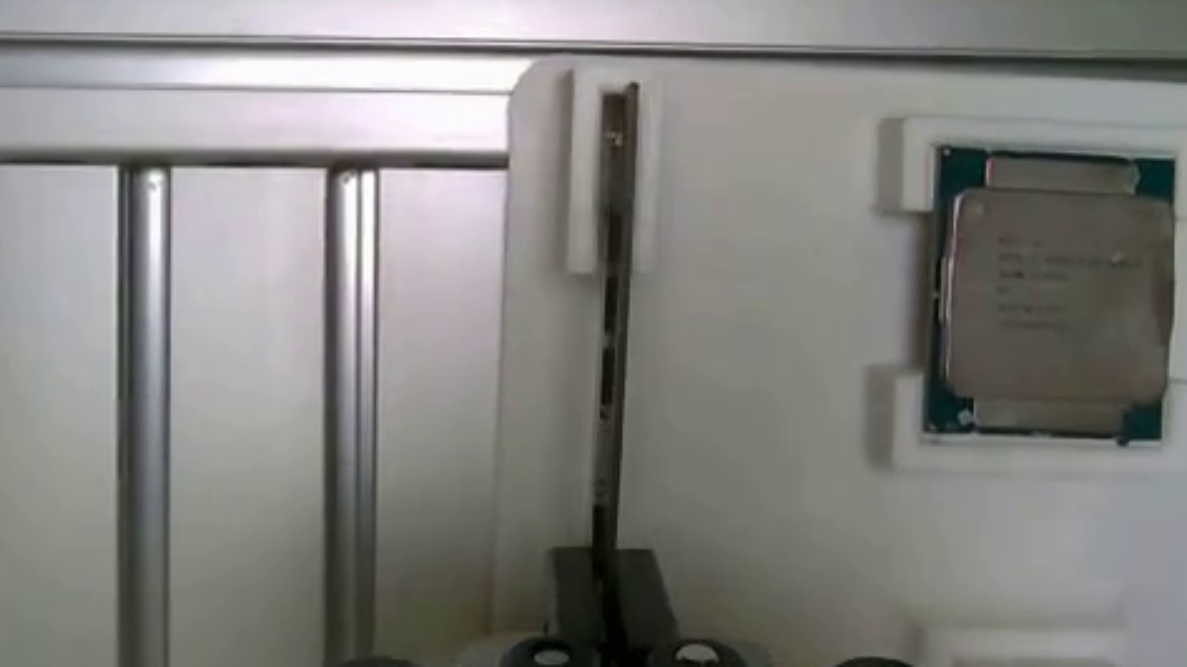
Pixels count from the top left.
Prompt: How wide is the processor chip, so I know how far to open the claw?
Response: 1.7 inches

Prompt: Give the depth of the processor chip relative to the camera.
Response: 6.9 inches

